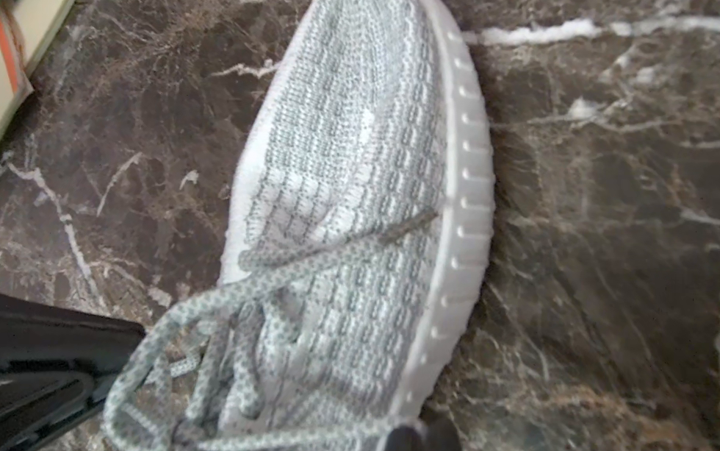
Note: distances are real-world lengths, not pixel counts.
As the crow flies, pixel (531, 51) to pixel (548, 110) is 2.1 centimetres.
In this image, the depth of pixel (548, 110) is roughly 14.8 centimetres.
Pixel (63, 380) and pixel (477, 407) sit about 11.9 centimetres from each other.
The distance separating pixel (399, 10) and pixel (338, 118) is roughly 3.8 centimetres.
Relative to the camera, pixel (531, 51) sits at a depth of 15.3 centimetres.
